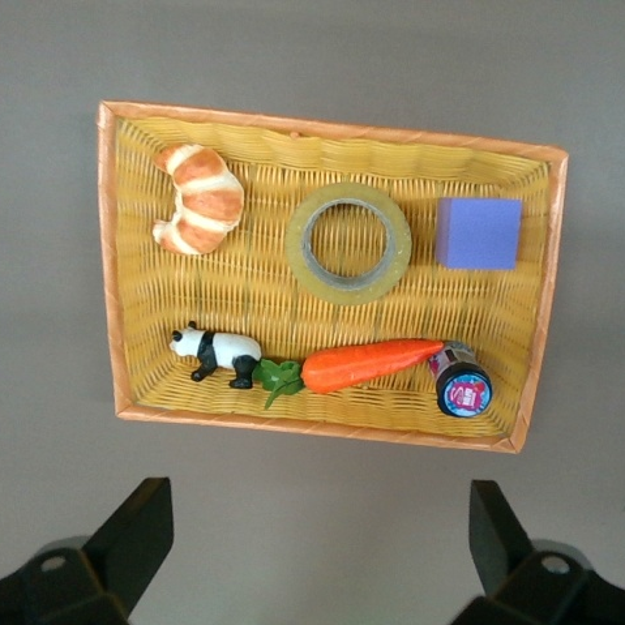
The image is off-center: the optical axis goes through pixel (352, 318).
The camera defines the axes x right, y down, z forward. What's the position of the tape relative to it in cm?
=> (-1.0, -2.6, 46.2)
quick one: x, y, z of the orange-and-white striped croissant-shaped toy from the camera in cm? axes x right, y down, z forward.
=> (-12.3, -10.8, 43.9)
